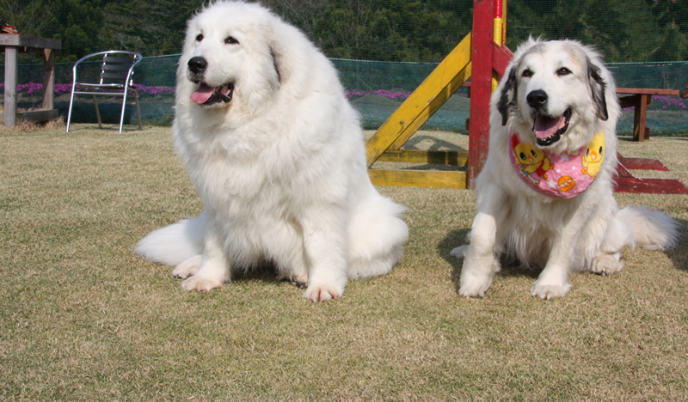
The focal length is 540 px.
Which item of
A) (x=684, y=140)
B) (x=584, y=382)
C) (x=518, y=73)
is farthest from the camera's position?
(x=684, y=140)

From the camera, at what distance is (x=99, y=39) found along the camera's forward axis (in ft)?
47.0

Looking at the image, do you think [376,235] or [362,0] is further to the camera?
[362,0]

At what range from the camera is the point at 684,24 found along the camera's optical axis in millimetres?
13117

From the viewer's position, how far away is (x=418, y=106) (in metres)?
5.44

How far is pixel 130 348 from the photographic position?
2.19 m

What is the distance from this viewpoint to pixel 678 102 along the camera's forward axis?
1220 centimetres

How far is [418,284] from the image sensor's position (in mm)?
3031

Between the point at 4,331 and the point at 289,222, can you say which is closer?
the point at 4,331

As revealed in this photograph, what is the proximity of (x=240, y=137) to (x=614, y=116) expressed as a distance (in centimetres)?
203

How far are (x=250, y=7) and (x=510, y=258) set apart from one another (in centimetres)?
215

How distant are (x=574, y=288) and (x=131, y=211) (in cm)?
352

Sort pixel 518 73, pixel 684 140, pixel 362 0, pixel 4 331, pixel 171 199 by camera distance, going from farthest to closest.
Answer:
pixel 362 0 → pixel 684 140 → pixel 171 199 → pixel 518 73 → pixel 4 331

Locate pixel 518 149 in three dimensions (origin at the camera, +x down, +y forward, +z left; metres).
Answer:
(-0.27, 2.81, -0.91)

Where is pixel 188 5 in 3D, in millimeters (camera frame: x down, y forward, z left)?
(-5015, 13773, 3979)

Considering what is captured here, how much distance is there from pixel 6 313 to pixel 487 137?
4.21m

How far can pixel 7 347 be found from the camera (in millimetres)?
2152

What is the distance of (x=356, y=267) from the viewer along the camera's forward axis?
309cm

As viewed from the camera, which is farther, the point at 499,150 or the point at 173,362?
the point at 499,150

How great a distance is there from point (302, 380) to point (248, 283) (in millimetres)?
1154

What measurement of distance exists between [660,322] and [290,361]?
1.72 metres

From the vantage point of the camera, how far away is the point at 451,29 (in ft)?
43.9

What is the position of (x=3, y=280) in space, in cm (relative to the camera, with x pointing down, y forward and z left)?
(43, 293, 186)
